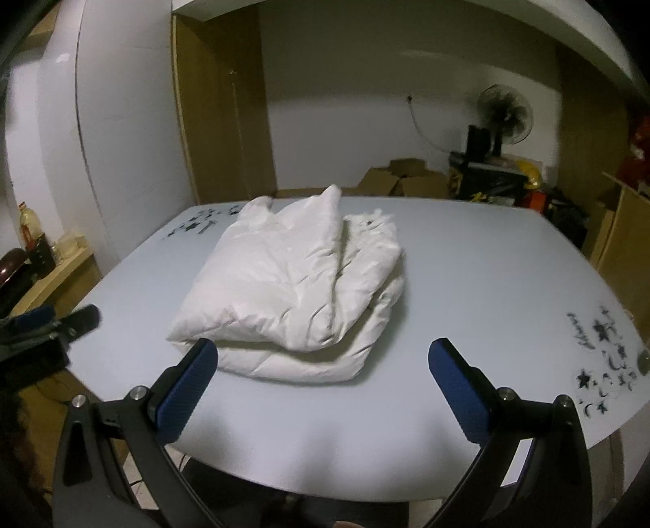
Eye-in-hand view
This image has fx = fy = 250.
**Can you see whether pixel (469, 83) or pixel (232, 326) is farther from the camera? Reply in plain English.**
I'd go with pixel (469, 83).

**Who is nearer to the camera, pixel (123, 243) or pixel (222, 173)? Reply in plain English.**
Pixel (123, 243) is nearer the lens.

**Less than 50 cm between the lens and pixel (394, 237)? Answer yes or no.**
yes

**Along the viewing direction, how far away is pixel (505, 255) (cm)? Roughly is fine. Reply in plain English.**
It's about 47 cm away.

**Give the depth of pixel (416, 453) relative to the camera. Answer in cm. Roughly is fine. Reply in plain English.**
I'd estimate 19 cm.

